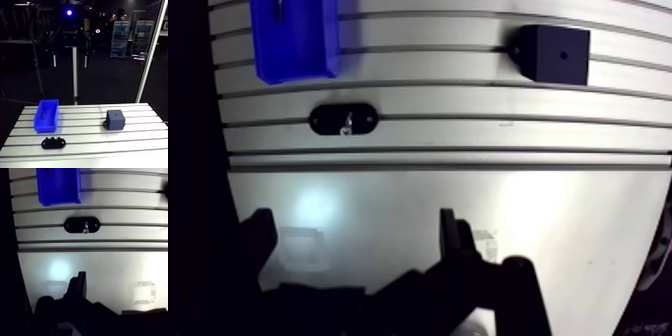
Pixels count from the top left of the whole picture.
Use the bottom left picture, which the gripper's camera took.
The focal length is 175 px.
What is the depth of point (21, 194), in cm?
47.0
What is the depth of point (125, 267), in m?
0.540
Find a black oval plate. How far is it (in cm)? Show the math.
Position in the image: (75, 225)
Opposite edges: (63, 225), (100, 225)
Size in pixels = 100 - 63 = 37 px
Real size: about 10.6 cm
Depth = focal length * real size / size in pixels = 175 * 10.6 / 37 = 50.1 cm
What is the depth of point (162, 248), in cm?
52.1
